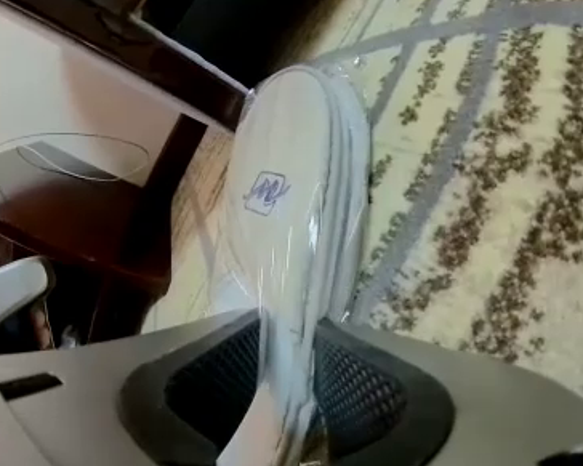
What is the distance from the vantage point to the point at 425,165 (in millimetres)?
121

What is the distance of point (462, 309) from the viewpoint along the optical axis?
90 millimetres

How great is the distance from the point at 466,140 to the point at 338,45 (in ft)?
0.76

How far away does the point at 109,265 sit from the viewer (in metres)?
0.39

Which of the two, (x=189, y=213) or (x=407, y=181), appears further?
(x=189, y=213)

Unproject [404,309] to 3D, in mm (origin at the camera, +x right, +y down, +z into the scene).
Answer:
(53, 38, 110)

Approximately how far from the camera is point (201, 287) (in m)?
0.31

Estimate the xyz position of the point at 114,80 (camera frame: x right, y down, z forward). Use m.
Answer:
(-0.601, -0.486, 0.598)

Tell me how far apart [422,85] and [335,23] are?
0.25 m

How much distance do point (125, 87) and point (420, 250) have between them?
3.100 feet

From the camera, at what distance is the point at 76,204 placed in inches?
18.75

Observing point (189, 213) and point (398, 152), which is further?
point (189, 213)

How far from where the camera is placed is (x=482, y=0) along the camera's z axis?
0.10 metres

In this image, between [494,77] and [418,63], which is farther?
[418,63]

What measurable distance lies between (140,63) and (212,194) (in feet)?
0.83

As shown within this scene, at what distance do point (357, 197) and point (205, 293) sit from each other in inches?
9.07

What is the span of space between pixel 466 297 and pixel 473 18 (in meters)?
0.18

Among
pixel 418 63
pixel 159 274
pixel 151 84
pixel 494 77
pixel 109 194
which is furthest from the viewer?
pixel 109 194

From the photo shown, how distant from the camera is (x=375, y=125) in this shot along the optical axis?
15.8 cm

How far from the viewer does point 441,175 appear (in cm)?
11.2

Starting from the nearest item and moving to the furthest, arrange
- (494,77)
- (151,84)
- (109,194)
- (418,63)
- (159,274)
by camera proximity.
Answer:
1. (494,77)
2. (418,63)
3. (151,84)
4. (159,274)
5. (109,194)

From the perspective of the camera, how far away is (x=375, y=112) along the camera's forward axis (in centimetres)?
16.2

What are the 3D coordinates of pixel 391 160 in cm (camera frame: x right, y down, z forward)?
(6.3, -4.3, 14.0)
